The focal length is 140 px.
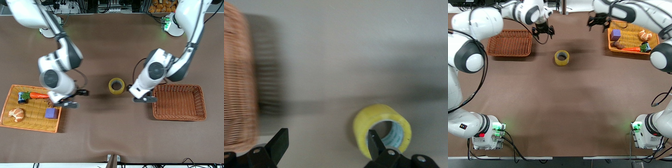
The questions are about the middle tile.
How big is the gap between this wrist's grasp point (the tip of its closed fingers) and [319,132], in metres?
0.151

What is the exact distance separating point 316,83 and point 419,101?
23.6cm

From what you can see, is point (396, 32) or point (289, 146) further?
point (289, 146)

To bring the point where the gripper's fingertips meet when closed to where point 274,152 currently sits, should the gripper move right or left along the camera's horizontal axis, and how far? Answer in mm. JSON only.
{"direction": "left", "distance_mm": 45}

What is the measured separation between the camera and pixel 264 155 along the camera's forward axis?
4.00 inches

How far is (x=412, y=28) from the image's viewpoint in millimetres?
272

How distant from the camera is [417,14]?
268 millimetres

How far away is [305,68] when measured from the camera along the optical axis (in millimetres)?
274

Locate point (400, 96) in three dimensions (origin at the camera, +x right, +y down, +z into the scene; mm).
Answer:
(141, 24, 301)

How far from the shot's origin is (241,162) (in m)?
0.101

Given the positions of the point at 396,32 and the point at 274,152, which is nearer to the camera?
the point at 274,152

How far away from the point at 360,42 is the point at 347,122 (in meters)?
0.176

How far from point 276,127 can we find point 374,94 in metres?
0.224

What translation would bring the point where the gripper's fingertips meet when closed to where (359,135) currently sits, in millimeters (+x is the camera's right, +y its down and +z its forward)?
(53, 31, 87)

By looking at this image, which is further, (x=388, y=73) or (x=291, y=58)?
(x=388, y=73)

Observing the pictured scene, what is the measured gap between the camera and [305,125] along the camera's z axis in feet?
0.983

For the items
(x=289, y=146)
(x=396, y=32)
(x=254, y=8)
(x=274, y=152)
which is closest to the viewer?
(x=274, y=152)

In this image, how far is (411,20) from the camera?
0.269 metres

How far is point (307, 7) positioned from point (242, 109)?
8.48 inches

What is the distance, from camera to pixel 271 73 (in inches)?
10.48

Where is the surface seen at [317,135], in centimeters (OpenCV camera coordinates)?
(-4.5, 11.4, 30.8)

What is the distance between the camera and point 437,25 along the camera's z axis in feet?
0.899

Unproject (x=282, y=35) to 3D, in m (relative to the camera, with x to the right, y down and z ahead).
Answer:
(-0.105, -0.096, 0.256)

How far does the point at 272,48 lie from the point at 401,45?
0.259 meters

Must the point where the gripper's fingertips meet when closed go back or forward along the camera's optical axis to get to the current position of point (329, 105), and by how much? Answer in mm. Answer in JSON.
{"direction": "forward", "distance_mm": 131}

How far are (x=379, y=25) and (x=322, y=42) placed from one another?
0.385 ft

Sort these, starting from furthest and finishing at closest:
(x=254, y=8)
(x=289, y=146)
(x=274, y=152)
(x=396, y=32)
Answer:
1. (x=289, y=146)
2. (x=396, y=32)
3. (x=254, y=8)
4. (x=274, y=152)
